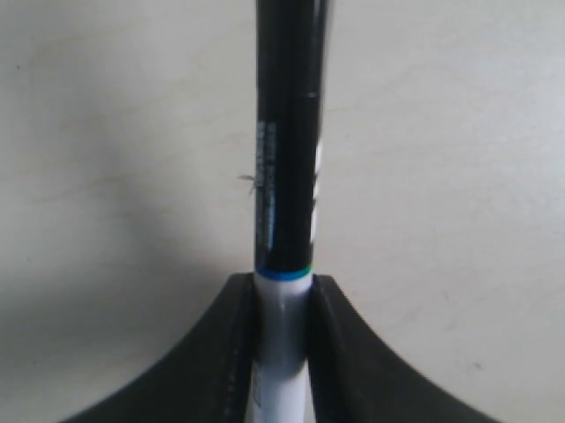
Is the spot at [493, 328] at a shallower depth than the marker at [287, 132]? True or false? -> False.
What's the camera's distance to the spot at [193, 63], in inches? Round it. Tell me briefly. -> The distance from the camera to the spot at [193, 63] is 5 inches.
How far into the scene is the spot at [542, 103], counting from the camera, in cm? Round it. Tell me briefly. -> The spot at [542, 103] lies at roughly 14 centimeters from the camera.
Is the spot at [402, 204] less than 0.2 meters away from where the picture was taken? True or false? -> True.
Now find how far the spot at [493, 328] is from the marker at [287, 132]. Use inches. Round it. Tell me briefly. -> The marker at [287, 132] and the spot at [493, 328] are 4 inches apart.
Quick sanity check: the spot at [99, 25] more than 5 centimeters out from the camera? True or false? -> True.
